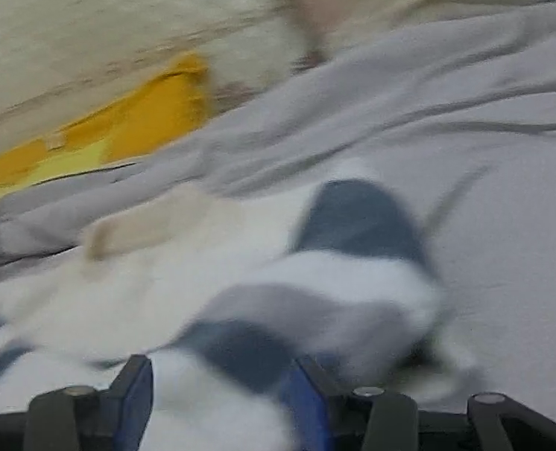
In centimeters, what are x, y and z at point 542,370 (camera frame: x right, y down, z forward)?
(13.7, 7.3, 25.2)

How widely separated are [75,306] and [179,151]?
0.977 ft

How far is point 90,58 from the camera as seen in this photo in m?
1.067

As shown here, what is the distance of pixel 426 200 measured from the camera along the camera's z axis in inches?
17.59

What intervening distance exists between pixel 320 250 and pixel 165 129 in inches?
22.11

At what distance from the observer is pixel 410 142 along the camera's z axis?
0.551 meters

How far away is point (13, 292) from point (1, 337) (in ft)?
0.420

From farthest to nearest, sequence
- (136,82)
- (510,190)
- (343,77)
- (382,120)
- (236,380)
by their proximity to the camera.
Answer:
(136,82) → (343,77) → (382,120) → (510,190) → (236,380)

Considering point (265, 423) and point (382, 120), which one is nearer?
point (265, 423)

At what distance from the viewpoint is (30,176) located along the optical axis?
87.5 centimetres

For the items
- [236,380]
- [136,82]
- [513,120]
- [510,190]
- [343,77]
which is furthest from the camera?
[136,82]

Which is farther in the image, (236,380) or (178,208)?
(178,208)

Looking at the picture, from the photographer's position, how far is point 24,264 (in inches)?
26.78

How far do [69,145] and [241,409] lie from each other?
80.9cm

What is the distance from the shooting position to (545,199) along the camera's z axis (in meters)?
0.397

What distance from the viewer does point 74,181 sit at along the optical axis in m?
0.771

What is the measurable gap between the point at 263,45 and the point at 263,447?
3.101ft

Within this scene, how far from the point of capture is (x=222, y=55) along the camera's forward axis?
3.508ft

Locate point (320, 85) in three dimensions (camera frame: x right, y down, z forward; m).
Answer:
(0.057, -0.184, 0.709)

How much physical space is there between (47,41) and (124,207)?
0.587m

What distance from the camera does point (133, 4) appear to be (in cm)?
103.1

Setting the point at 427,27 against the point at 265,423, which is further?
the point at 427,27

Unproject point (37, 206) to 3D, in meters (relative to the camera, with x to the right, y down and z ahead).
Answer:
(-0.347, -0.029, 0.746)
